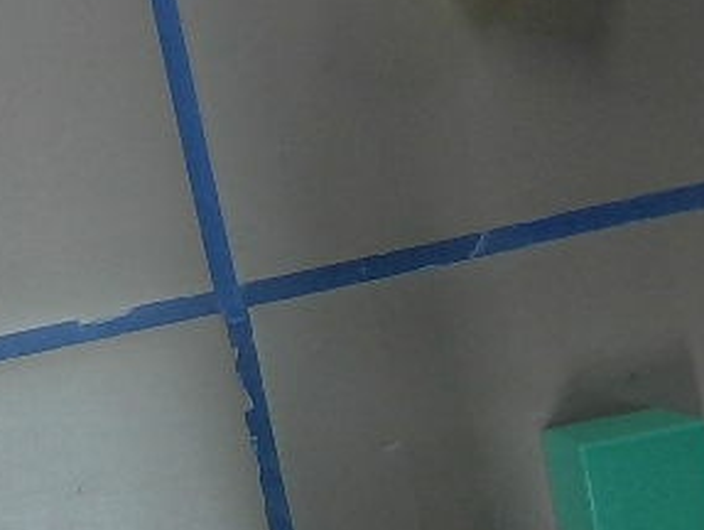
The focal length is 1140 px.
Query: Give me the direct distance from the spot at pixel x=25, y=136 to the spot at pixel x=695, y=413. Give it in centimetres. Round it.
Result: 30
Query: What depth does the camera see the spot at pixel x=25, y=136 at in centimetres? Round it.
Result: 46
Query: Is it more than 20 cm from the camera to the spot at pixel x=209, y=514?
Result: Yes.
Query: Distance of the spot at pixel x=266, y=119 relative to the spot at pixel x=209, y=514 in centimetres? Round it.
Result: 16
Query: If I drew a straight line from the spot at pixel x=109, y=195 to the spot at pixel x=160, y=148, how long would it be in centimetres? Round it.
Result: 3
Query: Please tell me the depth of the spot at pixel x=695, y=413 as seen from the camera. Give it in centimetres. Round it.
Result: 49
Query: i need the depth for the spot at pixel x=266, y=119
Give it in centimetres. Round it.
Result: 47
